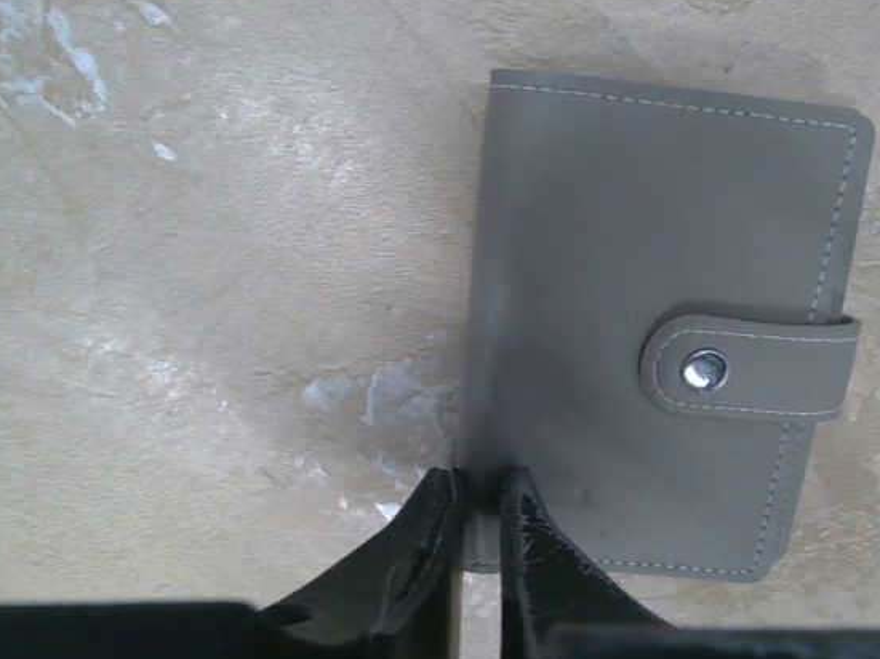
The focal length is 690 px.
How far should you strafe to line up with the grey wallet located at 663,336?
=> right 1.4 in
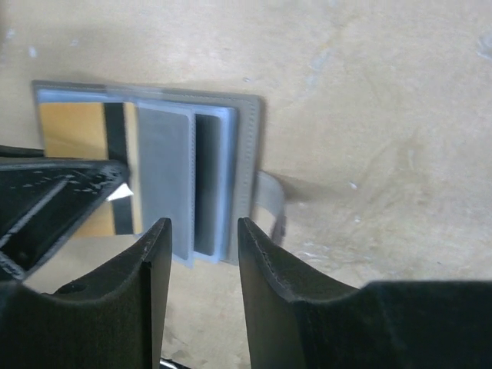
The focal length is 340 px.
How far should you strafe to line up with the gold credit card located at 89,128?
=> left 2.6 in
